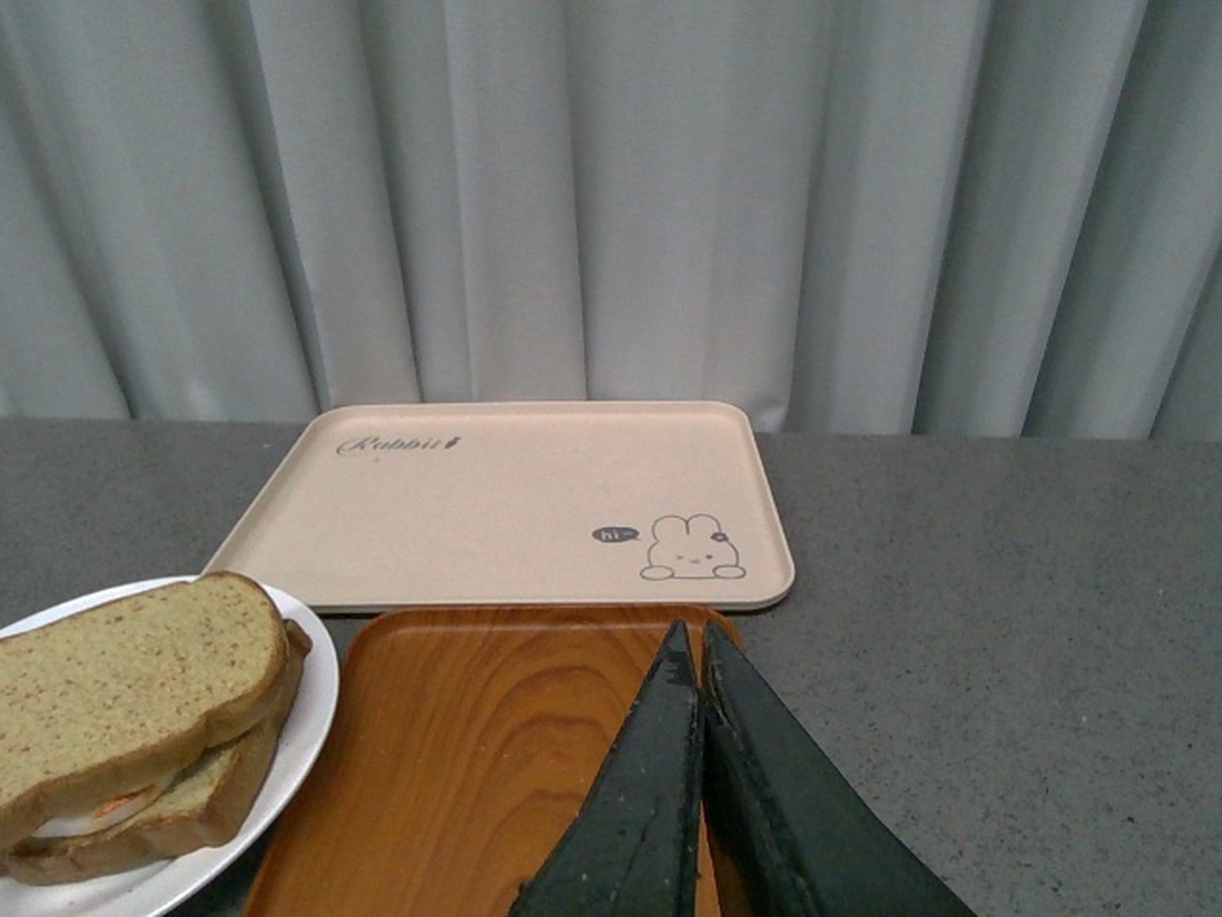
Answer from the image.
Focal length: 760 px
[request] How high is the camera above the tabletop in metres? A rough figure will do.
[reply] 0.31 m
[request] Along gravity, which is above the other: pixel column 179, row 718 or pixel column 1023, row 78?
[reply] pixel column 1023, row 78
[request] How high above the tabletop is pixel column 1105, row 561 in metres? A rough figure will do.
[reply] 0.00 m
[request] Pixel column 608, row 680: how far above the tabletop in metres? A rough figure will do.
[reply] 0.00 m
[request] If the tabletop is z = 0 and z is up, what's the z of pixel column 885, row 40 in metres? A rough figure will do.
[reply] 0.29 m
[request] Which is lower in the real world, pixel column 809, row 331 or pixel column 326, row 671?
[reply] pixel column 326, row 671
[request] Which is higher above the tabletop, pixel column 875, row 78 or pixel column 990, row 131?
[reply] pixel column 875, row 78
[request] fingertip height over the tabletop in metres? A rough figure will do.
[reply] 0.24 m
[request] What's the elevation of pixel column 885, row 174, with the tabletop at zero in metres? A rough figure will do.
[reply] 0.21 m
